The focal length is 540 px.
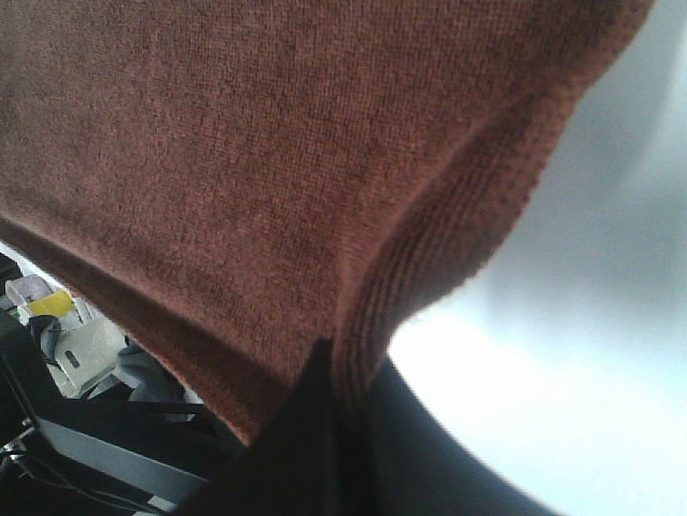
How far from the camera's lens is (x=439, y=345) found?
0.179m

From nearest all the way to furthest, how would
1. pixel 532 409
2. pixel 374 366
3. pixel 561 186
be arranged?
1. pixel 374 366
2. pixel 561 186
3. pixel 532 409

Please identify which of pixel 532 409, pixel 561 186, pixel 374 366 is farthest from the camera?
pixel 532 409

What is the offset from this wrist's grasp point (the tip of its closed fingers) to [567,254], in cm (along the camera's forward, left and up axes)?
(1.6, -5.6, 2.8)

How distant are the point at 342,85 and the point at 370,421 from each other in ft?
0.286

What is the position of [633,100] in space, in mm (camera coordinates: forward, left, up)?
(111, -59, 28)

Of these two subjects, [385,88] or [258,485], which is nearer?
[258,485]

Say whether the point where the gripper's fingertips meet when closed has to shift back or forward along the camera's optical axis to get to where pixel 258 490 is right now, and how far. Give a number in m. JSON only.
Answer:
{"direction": "back", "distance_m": 0.055}

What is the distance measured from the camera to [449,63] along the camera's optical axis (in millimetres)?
123

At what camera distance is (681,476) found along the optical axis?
148 mm

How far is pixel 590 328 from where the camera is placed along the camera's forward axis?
143 mm

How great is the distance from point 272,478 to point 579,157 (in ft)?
0.316

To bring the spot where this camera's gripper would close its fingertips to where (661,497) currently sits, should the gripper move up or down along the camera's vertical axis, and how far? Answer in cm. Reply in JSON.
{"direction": "down", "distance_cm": 4.2}

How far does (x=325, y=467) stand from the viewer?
2.80 inches

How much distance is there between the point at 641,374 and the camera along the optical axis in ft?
0.461

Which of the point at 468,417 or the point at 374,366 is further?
the point at 468,417

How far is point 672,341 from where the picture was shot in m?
0.132

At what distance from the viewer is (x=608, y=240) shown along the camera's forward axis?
0.128 m

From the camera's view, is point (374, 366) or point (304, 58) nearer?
point (374, 366)

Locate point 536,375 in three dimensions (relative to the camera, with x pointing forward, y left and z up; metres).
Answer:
(0.162, -0.058, -0.041)

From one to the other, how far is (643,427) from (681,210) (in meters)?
0.066

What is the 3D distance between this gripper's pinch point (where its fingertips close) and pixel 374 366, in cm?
2.2

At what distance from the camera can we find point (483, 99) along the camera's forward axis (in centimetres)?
11.9

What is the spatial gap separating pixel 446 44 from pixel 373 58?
0.063ft

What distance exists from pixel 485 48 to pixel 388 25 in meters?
0.025

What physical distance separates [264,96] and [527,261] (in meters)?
0.087

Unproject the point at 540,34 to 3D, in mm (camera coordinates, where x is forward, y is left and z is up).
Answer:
(111, -40, 42)
